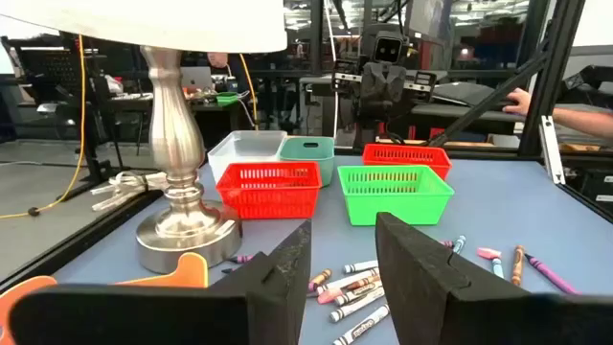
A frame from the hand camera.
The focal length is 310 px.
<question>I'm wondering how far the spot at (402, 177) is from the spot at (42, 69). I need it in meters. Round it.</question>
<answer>2.5 metres</answer>
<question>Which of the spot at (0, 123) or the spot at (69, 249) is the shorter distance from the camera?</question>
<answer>The spot at (69, 249)</answer>
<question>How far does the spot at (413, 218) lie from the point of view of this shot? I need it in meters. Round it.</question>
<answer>0.4 metres</answer>
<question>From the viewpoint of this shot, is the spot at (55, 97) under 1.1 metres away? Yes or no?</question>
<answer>No</answer>
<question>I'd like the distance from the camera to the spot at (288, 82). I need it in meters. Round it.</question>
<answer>3.2 metres</answer>
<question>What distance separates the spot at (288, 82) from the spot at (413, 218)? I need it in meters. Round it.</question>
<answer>2.9 metres</answer>
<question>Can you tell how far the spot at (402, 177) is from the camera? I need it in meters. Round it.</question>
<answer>0.5 metres</answer>
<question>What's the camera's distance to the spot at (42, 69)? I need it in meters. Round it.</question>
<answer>2.0 metres</answer>
